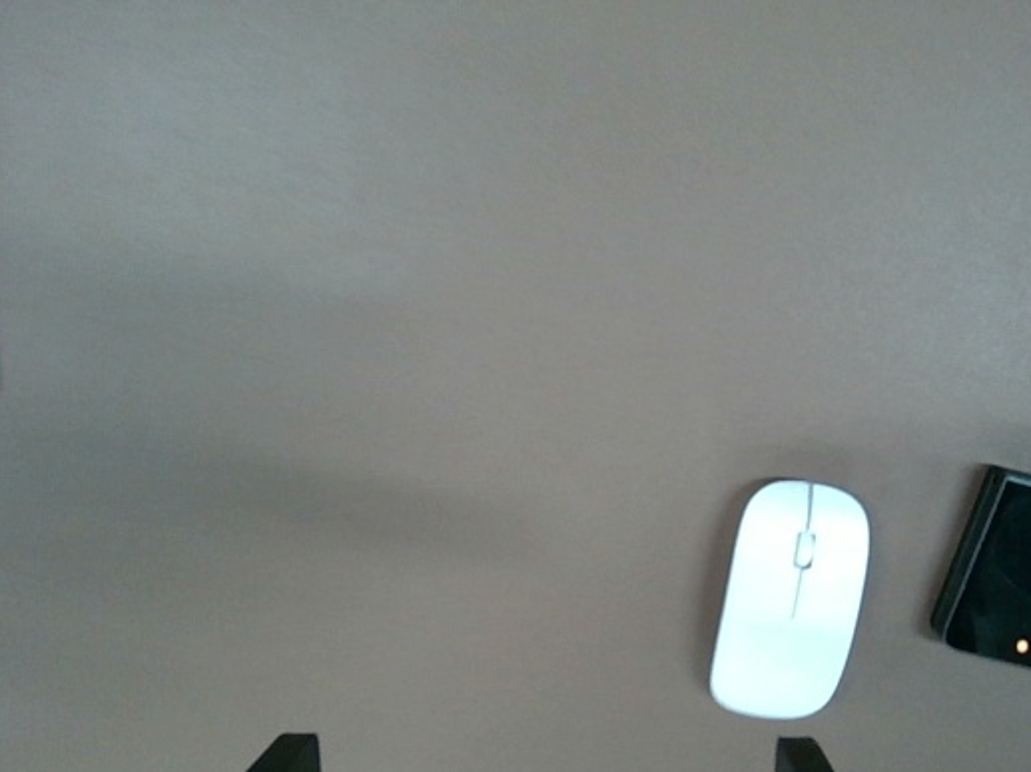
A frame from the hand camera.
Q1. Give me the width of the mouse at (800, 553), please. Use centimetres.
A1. 5.7

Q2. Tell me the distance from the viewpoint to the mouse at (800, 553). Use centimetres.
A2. 32.4

